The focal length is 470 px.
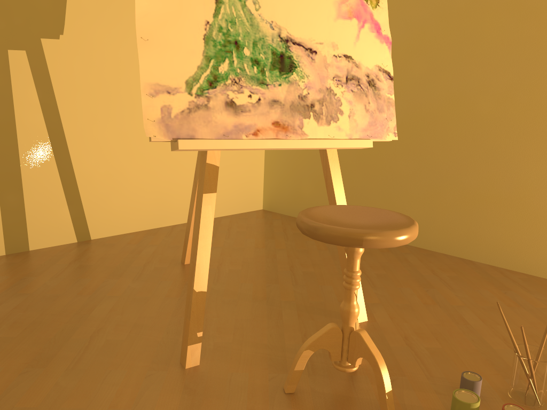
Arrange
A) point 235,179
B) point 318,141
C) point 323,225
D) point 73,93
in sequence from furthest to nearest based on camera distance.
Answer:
point 235,179 > point 73,93 > point 318,141 > point 323,225

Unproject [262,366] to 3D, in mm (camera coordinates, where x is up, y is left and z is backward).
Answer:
(-540, 37, -1583)

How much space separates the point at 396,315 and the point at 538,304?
729 millimetres

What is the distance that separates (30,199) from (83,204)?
31 cm

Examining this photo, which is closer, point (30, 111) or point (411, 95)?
point (30, 111)

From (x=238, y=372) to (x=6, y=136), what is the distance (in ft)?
6.06

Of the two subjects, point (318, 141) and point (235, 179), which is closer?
point (318, 141)

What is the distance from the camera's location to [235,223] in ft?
11.5

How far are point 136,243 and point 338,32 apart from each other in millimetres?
1787

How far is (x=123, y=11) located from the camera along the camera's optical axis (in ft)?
9.34

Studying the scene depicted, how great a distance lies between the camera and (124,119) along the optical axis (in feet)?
9.74

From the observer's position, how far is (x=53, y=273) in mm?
2345

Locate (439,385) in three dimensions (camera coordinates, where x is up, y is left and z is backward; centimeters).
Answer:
(-58, -53, -151)

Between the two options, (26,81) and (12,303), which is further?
(26,81)

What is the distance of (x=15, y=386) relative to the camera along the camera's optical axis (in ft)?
4.66

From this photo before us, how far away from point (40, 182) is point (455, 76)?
246cm

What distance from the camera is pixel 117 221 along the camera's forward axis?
3053 millimetres

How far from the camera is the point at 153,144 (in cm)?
315

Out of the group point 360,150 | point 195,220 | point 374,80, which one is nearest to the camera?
point 195,220

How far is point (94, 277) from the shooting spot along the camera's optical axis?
7.58ft

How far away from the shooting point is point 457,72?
2763 mm

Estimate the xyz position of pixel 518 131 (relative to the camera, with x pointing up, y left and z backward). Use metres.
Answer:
(0.40, -1.33, -2.58)

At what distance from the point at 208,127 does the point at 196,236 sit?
362 mm
